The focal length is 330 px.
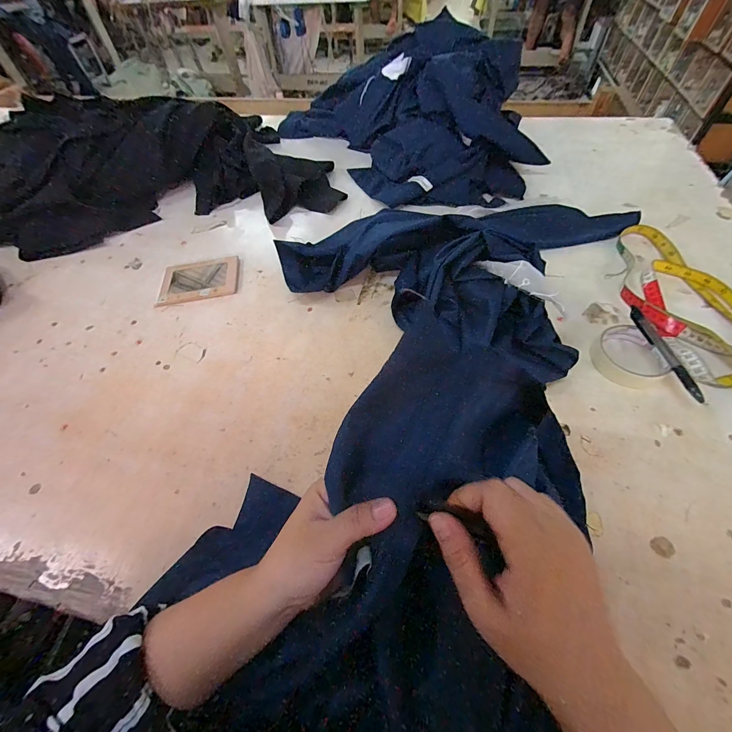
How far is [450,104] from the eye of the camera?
2.106ft

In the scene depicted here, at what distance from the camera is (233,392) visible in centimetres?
43.7

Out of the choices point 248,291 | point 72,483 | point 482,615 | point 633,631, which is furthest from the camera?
point 248,291

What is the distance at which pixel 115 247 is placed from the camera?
646 mm

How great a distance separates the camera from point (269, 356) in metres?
0.470

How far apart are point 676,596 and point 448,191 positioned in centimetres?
66.6

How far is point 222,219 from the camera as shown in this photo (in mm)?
691

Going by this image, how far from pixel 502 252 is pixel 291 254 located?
0.335 metres

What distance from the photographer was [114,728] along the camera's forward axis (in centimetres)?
21.9

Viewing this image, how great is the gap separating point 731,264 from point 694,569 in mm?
498

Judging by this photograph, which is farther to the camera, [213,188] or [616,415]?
[213,188]

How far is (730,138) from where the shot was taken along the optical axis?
4.828ft

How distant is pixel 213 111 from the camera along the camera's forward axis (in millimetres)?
767

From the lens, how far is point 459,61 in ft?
2.138

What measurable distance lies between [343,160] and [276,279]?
0.429m

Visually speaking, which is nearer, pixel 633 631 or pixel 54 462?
pixel 633 631

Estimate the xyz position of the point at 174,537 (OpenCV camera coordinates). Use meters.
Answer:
(-0.196, 0.175, 0.338)

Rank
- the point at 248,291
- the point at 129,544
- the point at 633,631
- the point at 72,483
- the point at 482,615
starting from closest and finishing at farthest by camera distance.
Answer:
the point at 482,615
the point at 633,631
the point at 129,544
the point at 72,483
the point at 248,291

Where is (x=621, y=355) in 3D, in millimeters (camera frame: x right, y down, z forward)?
(328, -14, 424)

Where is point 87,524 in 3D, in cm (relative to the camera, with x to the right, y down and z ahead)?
(-29.6, 16.9, 35.1)

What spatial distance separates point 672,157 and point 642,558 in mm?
833

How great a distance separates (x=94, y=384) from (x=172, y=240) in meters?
0.329
